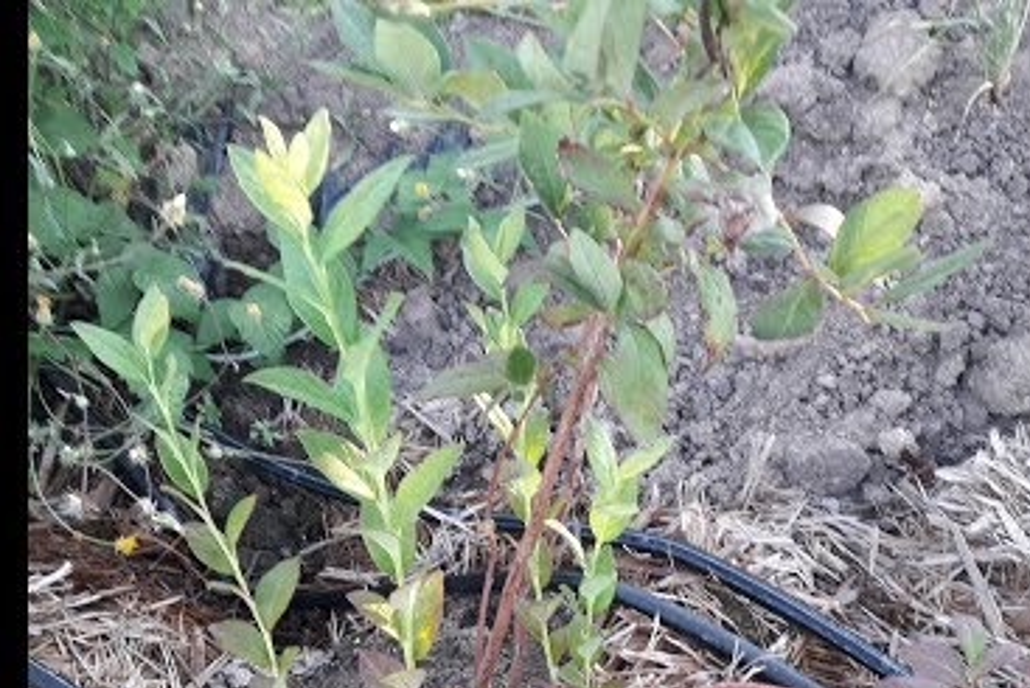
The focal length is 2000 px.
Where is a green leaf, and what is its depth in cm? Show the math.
Pixel: (318, 293)
Edge pixels: (287, 237), (346, 344)
Span in the image = √((346 − 287)² + (344 − 237)²) = 122 px
Real span ≈ 5.6 cm
Depth = focal length × real span ÷ span in the image = 2000 × 5.6 ÷ 122 = 91.8 cm
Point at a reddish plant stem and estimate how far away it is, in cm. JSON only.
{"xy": [559, 453], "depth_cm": 94.2}
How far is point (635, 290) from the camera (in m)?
0.866
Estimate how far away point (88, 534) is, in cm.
125.9
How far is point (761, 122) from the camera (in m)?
0.819
